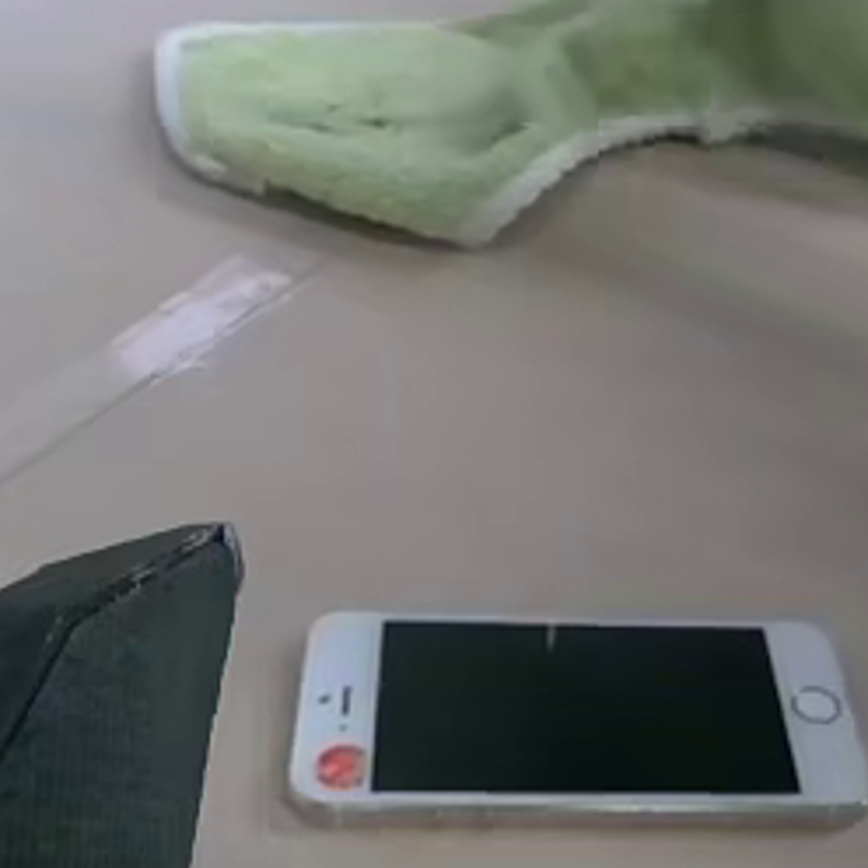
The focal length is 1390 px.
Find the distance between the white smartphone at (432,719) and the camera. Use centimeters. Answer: about 28.2cm
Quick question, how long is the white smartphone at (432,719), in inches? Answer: about 4.5in
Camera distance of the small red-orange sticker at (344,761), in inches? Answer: about 10.7in
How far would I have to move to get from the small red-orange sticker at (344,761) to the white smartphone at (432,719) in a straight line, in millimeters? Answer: about 20mm
